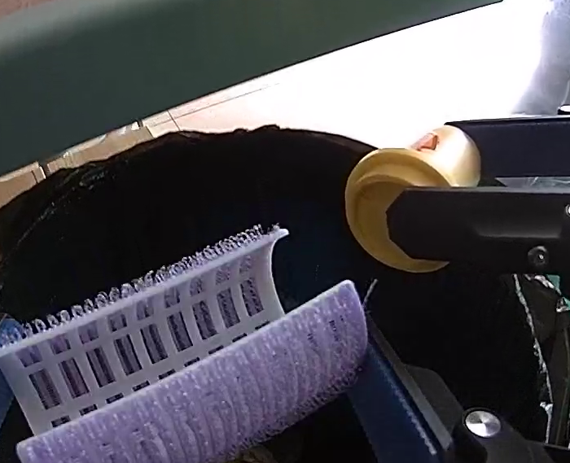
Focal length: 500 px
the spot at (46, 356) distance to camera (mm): 90
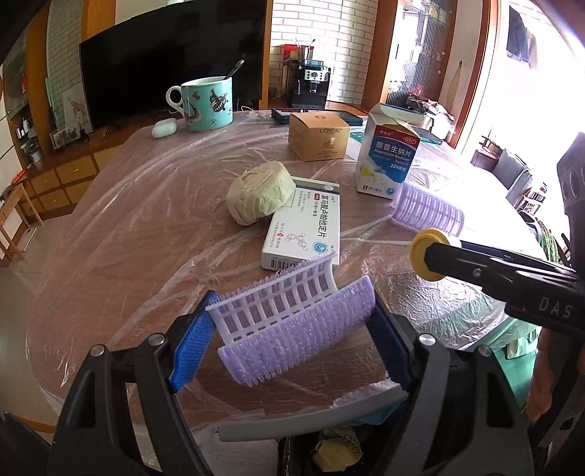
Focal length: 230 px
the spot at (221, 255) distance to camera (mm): 156
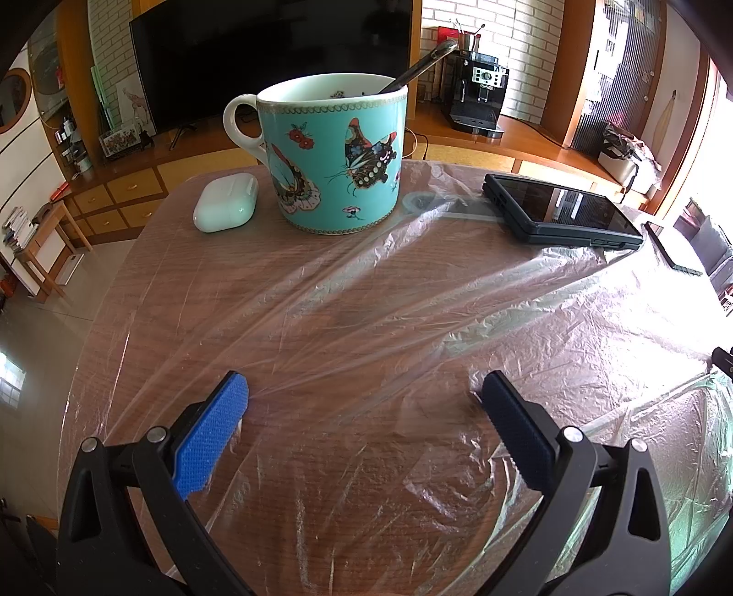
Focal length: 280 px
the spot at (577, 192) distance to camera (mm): 186
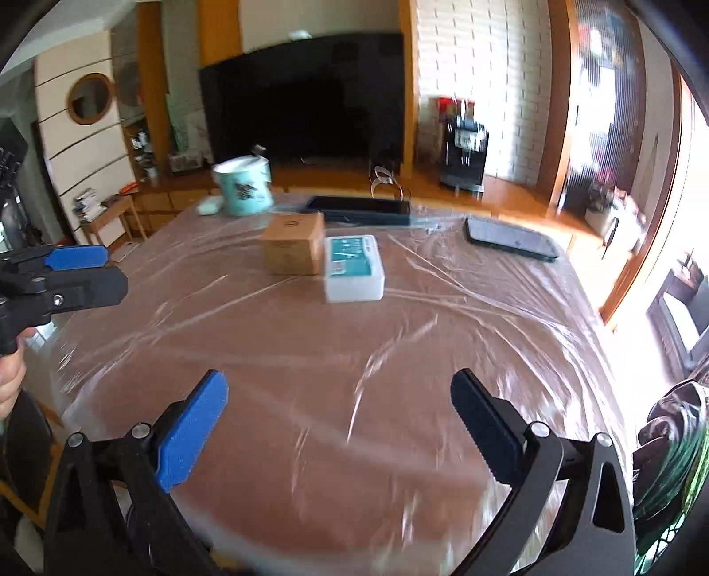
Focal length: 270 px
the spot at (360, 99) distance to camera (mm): 1068
